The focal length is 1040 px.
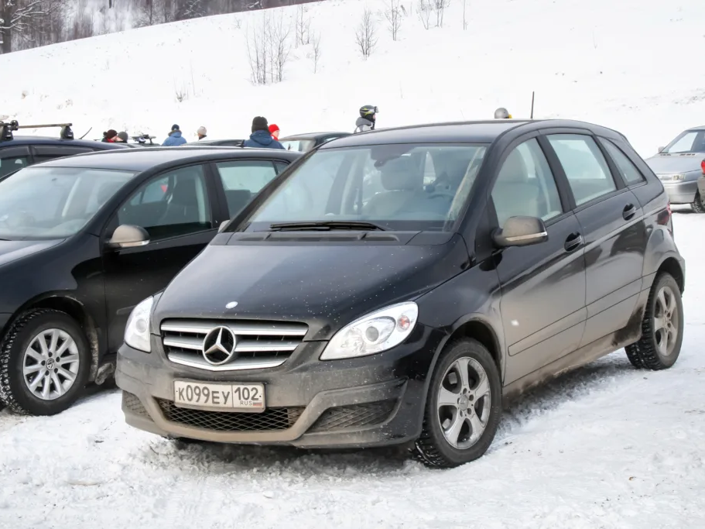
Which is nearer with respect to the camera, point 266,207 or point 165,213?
point 266,207

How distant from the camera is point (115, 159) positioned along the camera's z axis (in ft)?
24.5

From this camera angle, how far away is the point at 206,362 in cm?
454

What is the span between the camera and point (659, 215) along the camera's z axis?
6768 millimetres

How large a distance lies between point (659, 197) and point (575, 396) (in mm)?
1736

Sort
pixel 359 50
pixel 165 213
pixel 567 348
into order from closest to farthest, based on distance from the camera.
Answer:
1. pixel 567 348
2. pixel 165 213
3. pixel 359 50

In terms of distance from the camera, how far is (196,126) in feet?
142

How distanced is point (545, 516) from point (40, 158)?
6739 millimetres

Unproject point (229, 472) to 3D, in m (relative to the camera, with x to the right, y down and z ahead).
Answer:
(-0.57, 0.95, 4.79)

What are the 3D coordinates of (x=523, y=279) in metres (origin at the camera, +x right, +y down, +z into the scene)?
(0.86, 0.07, 5.22)

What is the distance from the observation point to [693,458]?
4.60 meters

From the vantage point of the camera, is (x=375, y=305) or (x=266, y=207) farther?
(x=266, y=207)

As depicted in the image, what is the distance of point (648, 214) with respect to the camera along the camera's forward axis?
21.7 ft

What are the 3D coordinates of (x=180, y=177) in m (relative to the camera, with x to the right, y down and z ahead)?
(-1.20, -0.61, 7.31)

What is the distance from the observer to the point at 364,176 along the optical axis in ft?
19.1

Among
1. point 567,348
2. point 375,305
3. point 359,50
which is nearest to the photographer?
point 375,305

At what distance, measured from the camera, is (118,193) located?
6871 mm

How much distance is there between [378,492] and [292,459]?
696 millimetres

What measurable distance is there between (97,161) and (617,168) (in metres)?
3.61

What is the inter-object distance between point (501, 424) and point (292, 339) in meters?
1.49

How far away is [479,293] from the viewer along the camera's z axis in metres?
4.88

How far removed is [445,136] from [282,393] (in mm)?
2082

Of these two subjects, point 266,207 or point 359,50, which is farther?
point 359,50
